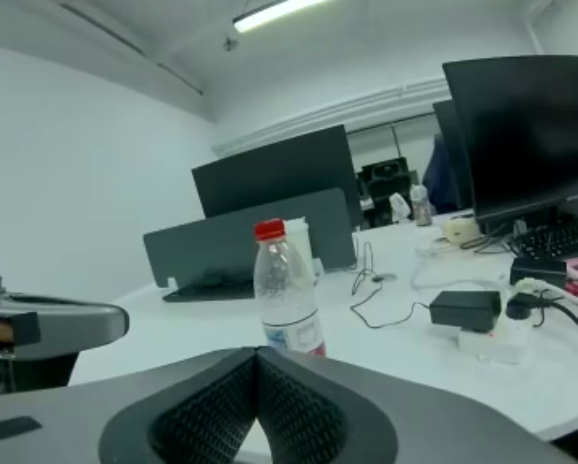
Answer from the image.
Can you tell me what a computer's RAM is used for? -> RAM temporarily holds the data and programs a computer is currently using so it can reach them quickly.
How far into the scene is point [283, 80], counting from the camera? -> Roughly 304 cm from the viewpoint.
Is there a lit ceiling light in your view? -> Yes, a long light is glowing on the ceiling.
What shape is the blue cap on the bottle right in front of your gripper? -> The cap is red, not blue; it's round.
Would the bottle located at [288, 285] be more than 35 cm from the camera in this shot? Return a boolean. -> false
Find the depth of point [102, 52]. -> Roughly 165 cm.
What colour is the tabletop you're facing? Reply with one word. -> White
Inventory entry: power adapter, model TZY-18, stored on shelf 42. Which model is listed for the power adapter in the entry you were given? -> TZY-18
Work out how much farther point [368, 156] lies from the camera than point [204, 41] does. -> Close to 92 cm.
